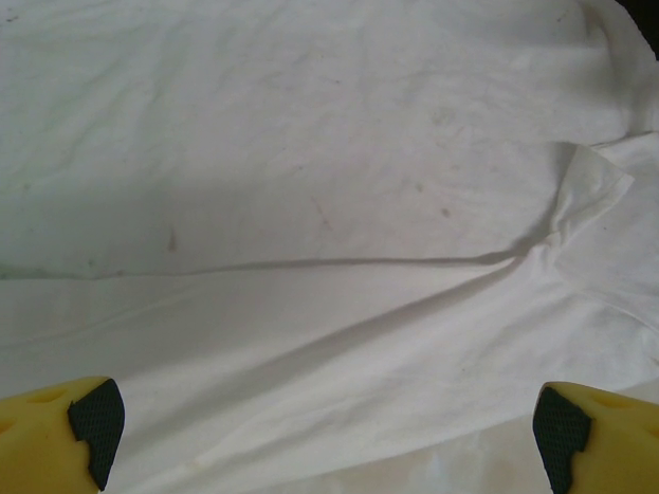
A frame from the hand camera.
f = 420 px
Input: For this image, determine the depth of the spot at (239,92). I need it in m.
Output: 0.271
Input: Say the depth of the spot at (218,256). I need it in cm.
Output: 23.1
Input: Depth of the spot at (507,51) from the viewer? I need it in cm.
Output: 35.5
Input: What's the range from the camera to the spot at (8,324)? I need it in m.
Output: 0.194
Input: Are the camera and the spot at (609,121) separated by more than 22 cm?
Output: yes
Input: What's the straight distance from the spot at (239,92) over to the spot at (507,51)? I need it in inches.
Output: 9.3
